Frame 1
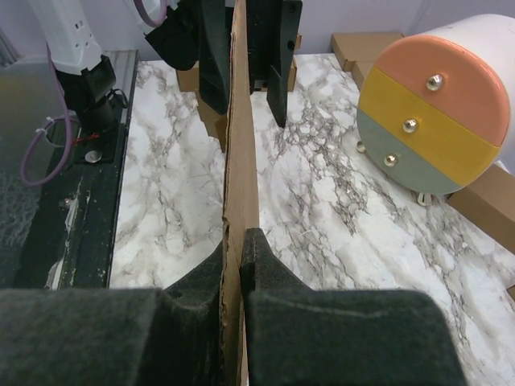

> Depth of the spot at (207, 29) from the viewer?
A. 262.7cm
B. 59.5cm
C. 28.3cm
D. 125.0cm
C. 28.3cm
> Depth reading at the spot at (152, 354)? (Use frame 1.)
3.1cm
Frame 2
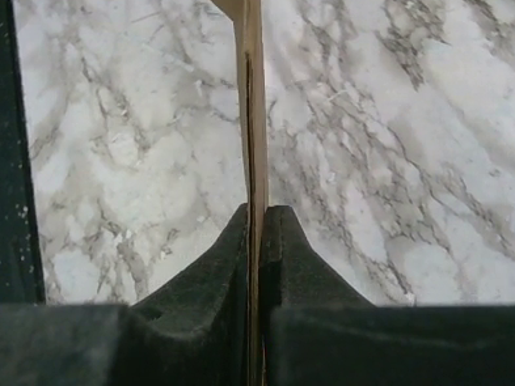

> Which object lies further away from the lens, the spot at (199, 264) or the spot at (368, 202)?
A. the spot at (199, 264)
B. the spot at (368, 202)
B. the spot at (368, 202)
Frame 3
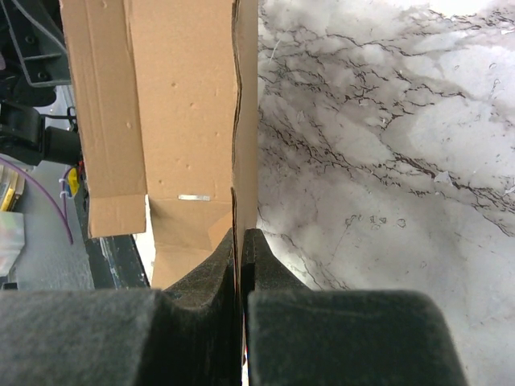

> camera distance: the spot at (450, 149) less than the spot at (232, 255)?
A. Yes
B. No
B. No
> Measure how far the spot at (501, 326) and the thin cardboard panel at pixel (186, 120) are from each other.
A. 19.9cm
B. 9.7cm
A. 19.9cm
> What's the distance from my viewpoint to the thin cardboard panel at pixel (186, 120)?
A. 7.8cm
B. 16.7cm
B. 16.7cm
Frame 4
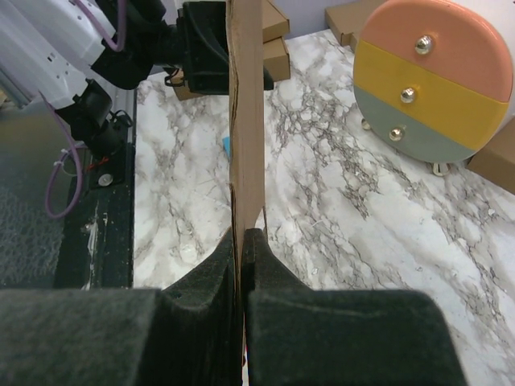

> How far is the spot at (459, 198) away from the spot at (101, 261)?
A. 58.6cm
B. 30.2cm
A. 58.6cm
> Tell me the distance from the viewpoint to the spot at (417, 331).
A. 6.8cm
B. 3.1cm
B. 3.1cm
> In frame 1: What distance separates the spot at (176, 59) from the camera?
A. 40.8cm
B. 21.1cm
A. 40.8cm
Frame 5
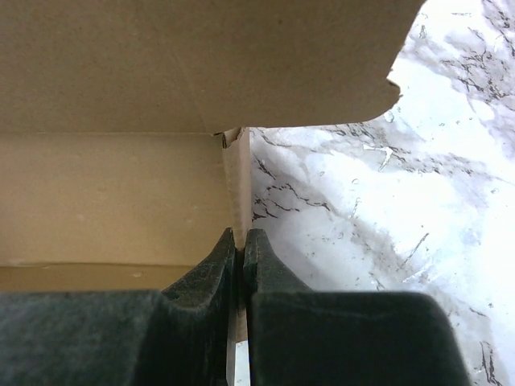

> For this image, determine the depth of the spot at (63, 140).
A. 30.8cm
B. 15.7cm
B. 15.7cm
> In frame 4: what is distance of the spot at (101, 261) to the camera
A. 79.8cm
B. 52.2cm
B. 52.2cm
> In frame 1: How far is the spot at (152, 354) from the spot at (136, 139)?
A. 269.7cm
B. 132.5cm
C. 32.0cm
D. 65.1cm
D. 65.1cm
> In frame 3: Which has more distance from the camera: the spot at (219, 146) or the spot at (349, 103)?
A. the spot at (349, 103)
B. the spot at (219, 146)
A. the spot at (349, 103)
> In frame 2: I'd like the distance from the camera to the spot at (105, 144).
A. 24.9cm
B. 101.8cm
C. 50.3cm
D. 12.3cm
C. 50.3cm
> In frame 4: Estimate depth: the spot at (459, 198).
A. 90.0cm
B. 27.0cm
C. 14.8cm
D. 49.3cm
D. 49.3cm
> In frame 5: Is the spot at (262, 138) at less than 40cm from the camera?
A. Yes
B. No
A. Yes
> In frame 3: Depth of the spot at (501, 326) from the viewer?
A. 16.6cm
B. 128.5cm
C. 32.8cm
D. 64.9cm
A. 16.6cm
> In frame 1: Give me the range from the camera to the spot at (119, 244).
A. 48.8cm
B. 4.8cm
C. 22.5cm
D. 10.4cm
A. 48.8cm
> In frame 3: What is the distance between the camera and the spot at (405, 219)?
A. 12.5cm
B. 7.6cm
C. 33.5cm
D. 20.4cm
D. 20.4cm
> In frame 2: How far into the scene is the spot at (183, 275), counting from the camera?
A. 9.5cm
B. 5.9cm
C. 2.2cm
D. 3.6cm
A. 9.5cm
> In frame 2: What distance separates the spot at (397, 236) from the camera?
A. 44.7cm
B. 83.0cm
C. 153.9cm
A. 44.7cm
